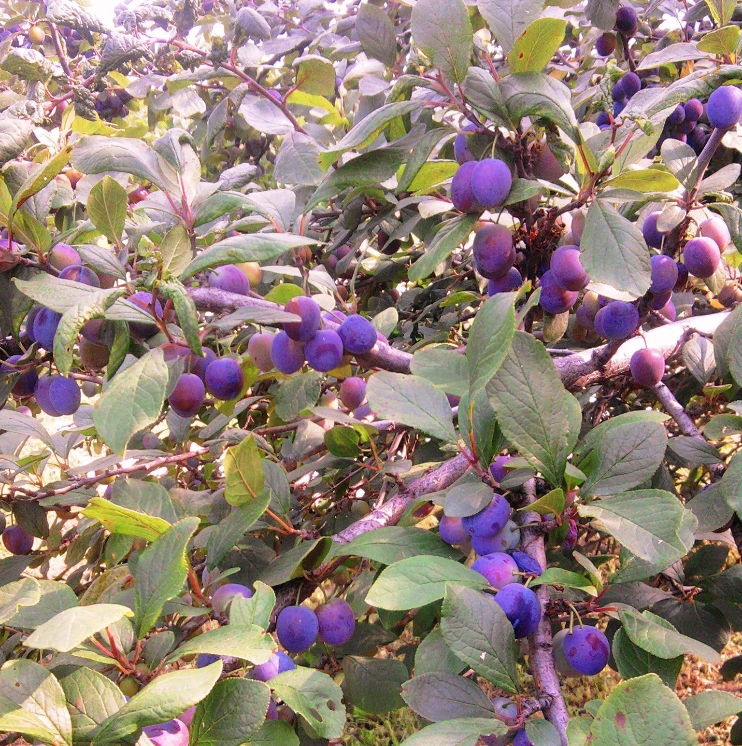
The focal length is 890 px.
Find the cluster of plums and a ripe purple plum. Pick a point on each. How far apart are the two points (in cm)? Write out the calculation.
Cluster of plums: at (311, 340), depth ≈ 46.2 cm
Ripe purple plum: at (493, 250), depth ≈ 46.0 cm
Gap in the image plane ≈ 10.5 cm
Depth gap = 46.2 - 46.0 = 0.2 cm
Straight-line distance = √(gap in the image plane² + depth gap²) = √(10.5² + 0.2²) = 10.5 cm
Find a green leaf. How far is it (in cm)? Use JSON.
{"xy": [535, 406], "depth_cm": 37.8}
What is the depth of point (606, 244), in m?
0.423
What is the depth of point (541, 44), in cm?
42.3
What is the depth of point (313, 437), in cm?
58.2
